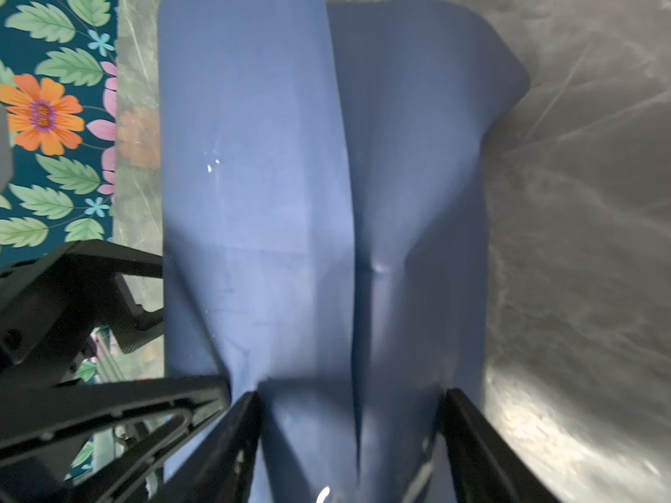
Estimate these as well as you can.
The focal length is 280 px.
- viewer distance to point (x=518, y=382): 11 centimetres
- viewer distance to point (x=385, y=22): 6 centimetres
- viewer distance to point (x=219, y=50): 8 centimetres
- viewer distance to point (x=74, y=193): 50 centimetres
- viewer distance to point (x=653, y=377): 8 centimetres
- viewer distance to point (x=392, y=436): 7 centimetres
